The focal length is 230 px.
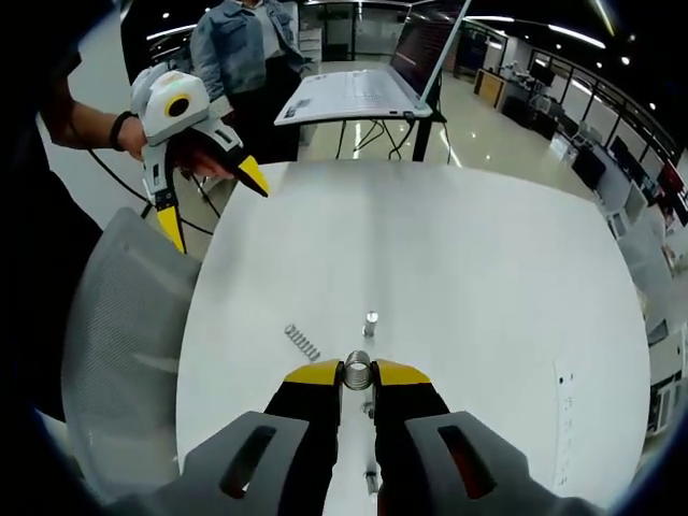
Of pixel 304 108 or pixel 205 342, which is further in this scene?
pixel 304 108

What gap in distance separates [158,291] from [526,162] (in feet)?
10.49

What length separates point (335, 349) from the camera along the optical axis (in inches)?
10.04

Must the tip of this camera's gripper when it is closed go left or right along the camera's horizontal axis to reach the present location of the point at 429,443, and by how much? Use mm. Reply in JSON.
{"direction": "right", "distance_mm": 16}

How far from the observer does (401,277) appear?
30.7cm

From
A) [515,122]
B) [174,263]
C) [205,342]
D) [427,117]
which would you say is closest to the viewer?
[205,342]

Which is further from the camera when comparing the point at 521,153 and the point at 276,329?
the point at 521,153

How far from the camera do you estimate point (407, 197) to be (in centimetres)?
39.4

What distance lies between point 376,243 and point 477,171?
34.9cm

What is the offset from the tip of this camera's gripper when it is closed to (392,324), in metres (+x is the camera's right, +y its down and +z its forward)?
(0.046, 0.014, 0.147)

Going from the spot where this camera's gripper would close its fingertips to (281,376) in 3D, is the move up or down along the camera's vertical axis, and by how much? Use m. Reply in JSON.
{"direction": "down", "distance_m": 0.072}

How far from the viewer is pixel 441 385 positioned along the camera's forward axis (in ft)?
0.75

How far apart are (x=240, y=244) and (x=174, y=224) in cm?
17.6

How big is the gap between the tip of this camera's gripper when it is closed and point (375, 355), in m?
0.14

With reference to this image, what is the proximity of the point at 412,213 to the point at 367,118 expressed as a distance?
0.18 m

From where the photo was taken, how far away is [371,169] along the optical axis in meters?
0.44

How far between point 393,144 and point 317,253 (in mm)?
1969

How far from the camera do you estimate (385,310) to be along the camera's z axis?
283 millimetres

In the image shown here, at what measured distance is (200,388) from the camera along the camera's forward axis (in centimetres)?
21.4

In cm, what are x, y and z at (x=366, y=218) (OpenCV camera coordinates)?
(2.2, -7.1, 36.3)

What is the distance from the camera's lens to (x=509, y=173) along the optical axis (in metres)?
1.79

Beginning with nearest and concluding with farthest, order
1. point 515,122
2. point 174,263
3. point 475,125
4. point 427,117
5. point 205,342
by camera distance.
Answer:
point 205,342
point 174,263
point 427,117
point 475,125
point 515,122

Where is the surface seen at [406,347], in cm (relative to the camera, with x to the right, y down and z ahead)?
(6.6, 10.2, 25.6)

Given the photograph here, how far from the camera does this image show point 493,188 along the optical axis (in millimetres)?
428

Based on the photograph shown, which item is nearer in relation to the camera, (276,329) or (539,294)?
(276,329)

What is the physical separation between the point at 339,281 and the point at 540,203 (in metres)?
0.54

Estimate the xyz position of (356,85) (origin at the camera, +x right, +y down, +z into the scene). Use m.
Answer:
(0.008, -0.383, 0.384)
